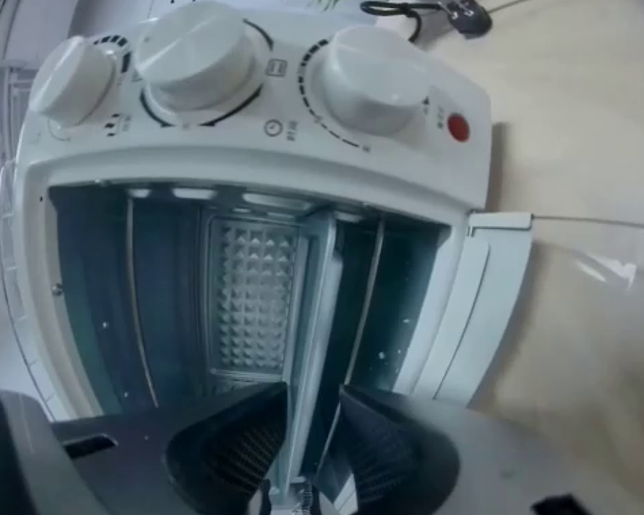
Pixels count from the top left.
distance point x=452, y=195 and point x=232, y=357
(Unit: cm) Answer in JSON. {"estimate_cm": 39.9}
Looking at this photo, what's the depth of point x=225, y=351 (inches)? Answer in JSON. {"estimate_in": 13.0}
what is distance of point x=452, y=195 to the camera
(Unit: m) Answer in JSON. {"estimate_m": 0.082}
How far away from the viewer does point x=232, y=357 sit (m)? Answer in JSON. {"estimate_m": 0.333}
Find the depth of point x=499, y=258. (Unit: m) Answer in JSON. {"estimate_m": 0.072}
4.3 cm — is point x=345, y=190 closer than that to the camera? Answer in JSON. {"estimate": false}
